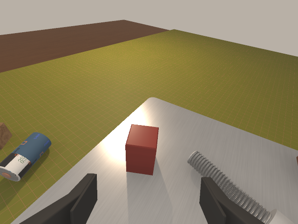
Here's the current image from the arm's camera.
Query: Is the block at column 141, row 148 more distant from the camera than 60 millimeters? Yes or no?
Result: Yes
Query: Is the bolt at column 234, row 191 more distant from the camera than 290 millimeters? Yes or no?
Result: No
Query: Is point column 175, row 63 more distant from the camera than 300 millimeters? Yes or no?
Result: Yes
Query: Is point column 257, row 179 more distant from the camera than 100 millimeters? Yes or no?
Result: Yes
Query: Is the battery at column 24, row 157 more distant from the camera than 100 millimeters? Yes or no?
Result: Yes
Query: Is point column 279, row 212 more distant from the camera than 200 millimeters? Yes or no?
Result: No
